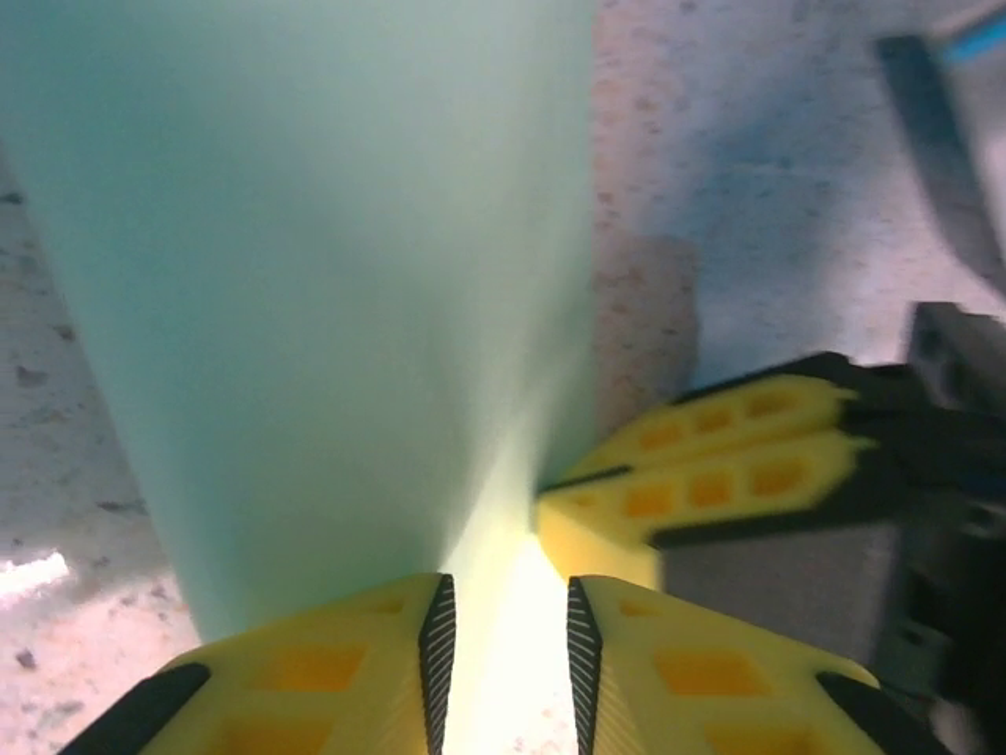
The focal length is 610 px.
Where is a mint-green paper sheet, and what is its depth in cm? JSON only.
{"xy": [312, 208], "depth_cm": 8.7}
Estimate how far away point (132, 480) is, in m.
0.086
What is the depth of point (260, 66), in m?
0.078
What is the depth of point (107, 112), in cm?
7.1
